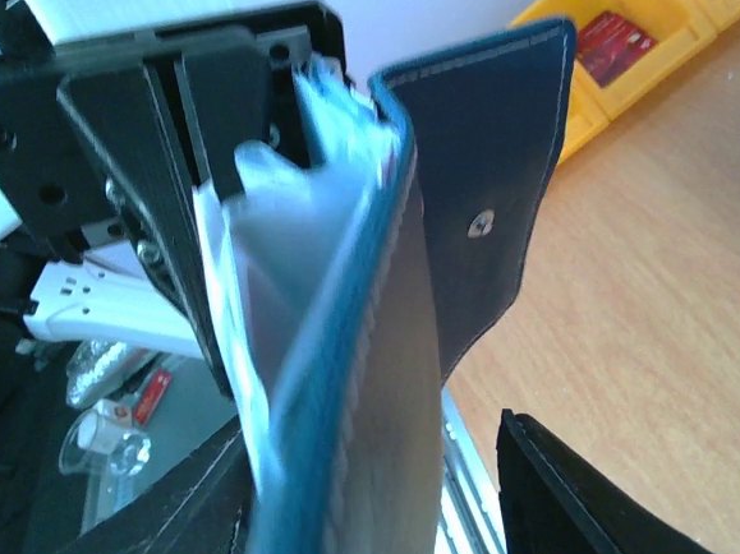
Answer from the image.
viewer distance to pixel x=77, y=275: 17 inches.
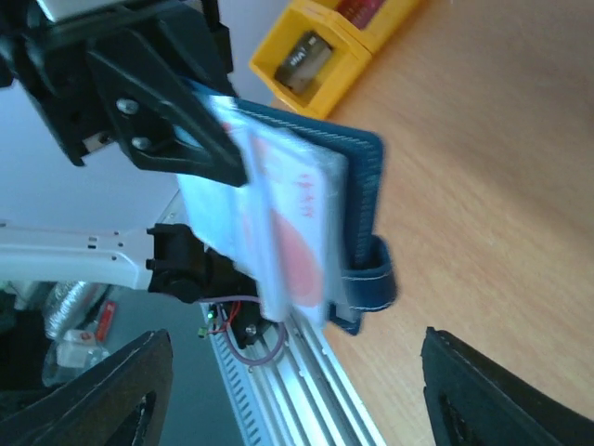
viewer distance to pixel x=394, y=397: 14 inches.
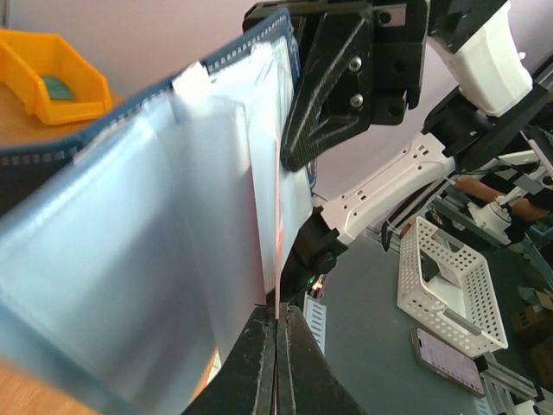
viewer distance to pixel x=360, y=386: 21 inches.
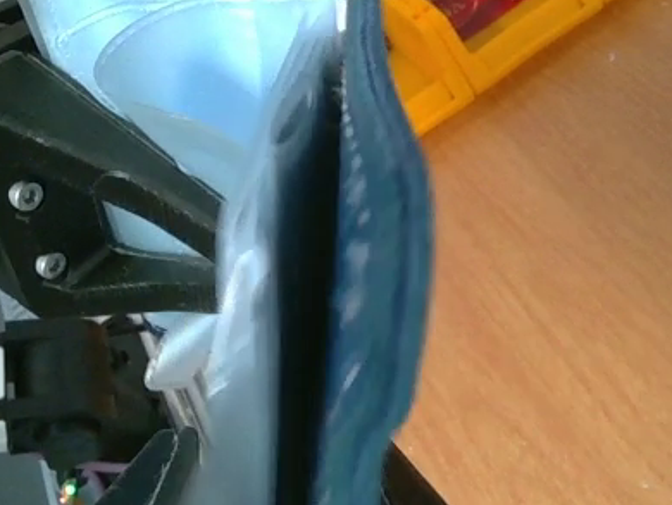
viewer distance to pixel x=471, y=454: 18 inches.
